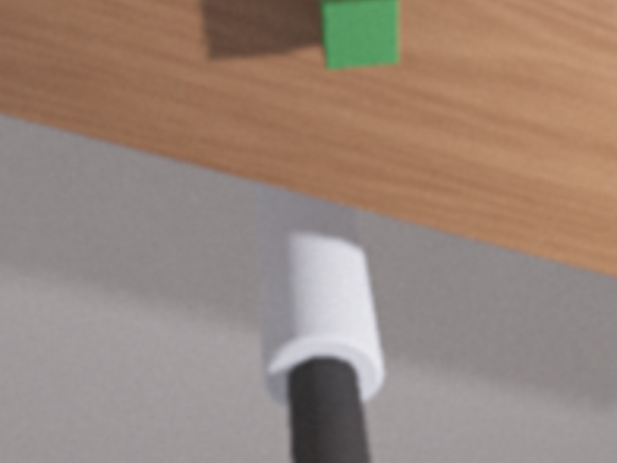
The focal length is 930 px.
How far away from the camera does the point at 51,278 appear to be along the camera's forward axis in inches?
73.16

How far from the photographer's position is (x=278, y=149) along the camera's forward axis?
0.59 metres

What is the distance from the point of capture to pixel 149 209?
1.76m

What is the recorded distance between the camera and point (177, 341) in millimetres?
2000

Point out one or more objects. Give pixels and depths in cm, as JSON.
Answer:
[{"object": "cube", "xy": [360, 17], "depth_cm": 49.3}]
